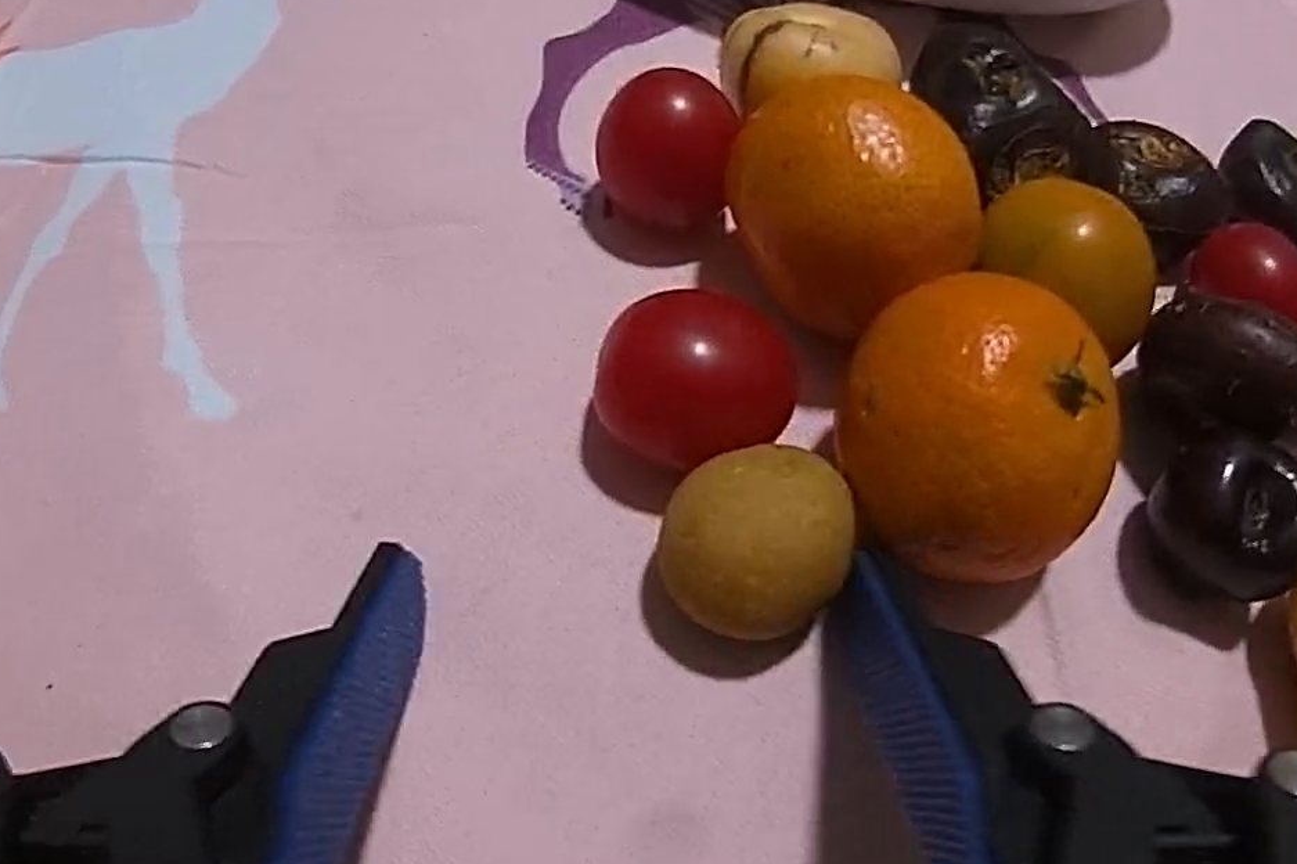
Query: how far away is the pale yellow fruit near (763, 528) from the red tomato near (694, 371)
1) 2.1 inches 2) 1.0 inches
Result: 2) 1.0 inches
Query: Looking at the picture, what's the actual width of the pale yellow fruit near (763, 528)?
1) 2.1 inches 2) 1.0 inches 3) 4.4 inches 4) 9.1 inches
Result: 2) 1.0 inches
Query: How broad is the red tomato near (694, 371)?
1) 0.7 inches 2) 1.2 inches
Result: 2) 1.2 inches
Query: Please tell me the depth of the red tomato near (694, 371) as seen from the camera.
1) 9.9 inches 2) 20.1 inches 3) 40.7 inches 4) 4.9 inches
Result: 4) 4.9 inches
